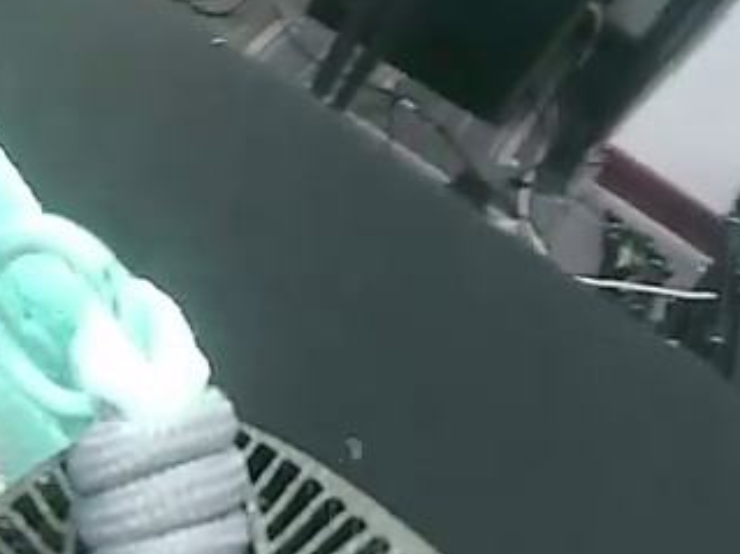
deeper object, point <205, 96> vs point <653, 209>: Point <653, 209>.
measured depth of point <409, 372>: 45.4 centimeters.
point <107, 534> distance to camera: 10.2 centimeters.
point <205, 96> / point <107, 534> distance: 42.6 centimeters.
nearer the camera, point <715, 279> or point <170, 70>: Point <170, 70>.
